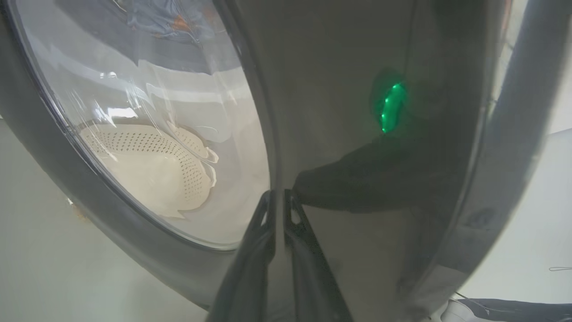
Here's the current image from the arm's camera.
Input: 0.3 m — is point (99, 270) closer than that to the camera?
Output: No.
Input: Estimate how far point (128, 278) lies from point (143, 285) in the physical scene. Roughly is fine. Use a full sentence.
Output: distance from point (143, 285) to point (128, 278) is roughly 0.04 m
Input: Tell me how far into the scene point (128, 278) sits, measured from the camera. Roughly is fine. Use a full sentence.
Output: The depth of point (128, 278) is 0.51 m.
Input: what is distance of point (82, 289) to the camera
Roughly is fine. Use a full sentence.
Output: In this image, the depth of point (82, 289) is roughly 0.44 m.
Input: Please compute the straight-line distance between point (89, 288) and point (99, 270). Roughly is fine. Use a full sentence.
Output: The real-world distance between point (89, 288) and point (99, 270) is approximately 0.04 m.
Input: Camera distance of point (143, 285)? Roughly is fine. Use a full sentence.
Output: Point (143, 285) lies at roughly 0.52 m from the camera.
